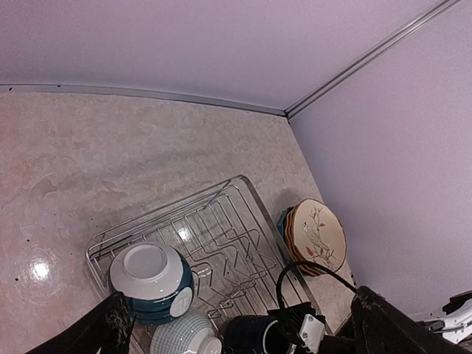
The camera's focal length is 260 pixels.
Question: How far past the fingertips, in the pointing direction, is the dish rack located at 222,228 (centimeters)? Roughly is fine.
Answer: Around 35 centimeters forward.

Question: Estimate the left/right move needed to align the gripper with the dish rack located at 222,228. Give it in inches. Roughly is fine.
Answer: Maybe 1 inch to the left.

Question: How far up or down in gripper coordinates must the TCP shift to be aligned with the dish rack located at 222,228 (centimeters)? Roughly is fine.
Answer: Shift 22 centimeters down.

